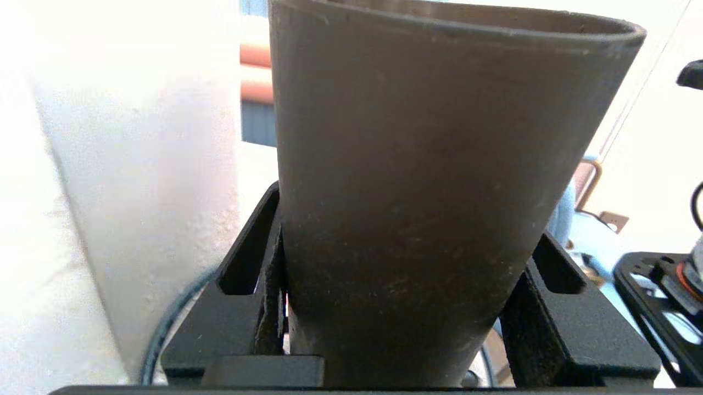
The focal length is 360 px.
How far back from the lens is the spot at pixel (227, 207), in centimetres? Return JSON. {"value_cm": 16.4}
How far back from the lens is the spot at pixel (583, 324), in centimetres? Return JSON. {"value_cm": 6.6}
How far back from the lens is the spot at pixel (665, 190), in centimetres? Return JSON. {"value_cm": 108.5}
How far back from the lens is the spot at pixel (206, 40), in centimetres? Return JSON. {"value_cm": 11.7}
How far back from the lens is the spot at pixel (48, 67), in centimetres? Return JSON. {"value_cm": 6.6}
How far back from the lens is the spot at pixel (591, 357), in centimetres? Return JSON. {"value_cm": 5.9}
